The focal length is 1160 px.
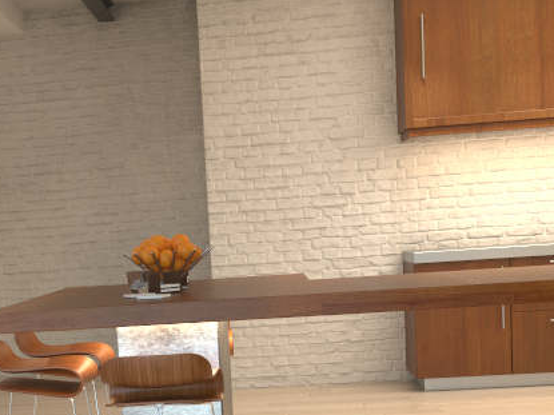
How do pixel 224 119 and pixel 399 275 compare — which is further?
pixel 224 119

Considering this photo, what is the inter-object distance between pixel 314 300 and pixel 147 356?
59 cm

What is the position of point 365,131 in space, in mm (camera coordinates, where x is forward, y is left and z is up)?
(8347, -587, 500)

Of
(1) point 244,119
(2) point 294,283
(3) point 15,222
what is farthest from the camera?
(3) point 15,222

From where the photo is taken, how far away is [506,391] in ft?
25.0

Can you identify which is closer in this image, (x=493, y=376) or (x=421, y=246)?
(x=493, y=376)

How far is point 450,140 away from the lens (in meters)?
8.35

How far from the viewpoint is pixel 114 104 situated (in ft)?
32.4

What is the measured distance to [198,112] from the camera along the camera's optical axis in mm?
9886

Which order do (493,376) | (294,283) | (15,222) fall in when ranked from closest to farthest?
1. (294,283)
2. (493,376)
3. (15,222)

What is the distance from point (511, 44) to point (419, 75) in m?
0.59

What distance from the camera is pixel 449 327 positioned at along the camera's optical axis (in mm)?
7730

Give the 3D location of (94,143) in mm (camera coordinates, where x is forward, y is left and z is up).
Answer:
(9875, 1534, 537)

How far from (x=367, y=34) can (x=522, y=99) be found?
3.77ft

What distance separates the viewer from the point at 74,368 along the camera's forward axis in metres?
4.37

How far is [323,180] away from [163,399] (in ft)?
15.5

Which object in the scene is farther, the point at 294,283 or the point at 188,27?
the point at 188,27

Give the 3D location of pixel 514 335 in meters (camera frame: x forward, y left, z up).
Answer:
(7.73, -1.52, -0.84)

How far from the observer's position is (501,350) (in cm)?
773

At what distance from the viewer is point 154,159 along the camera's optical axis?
32.4 feet

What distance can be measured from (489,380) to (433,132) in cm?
165

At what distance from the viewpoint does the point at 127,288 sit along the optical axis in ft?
16.4

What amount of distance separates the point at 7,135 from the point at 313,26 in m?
2.98
